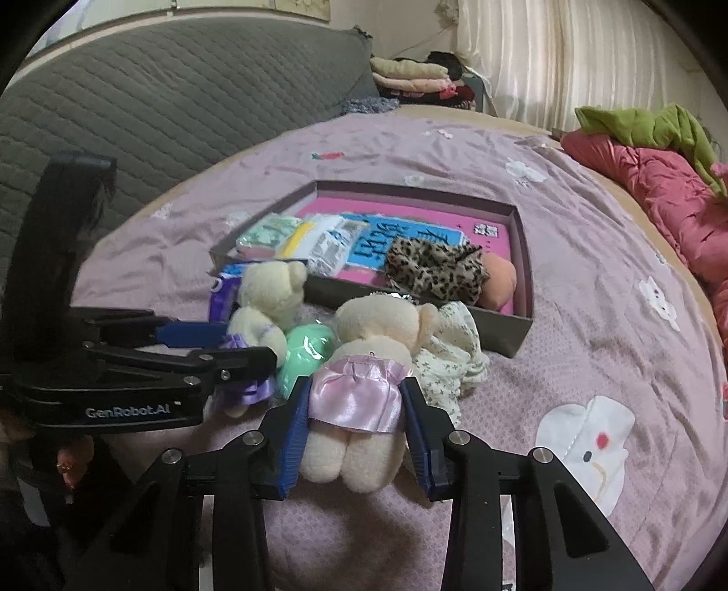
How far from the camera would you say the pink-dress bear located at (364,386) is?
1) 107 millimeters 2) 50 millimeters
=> 1) 107 millimeters
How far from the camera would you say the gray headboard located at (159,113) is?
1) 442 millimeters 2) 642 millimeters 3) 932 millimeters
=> 1) 442 millimeters
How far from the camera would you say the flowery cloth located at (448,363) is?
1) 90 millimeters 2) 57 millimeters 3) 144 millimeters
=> 3) 144 millimeters
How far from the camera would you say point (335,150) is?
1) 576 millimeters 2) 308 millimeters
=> 1) 576 millimeters
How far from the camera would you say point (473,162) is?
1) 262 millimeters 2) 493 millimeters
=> 2) 493 millimeters
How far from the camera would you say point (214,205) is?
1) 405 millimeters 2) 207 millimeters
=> 1) 405 millimeters
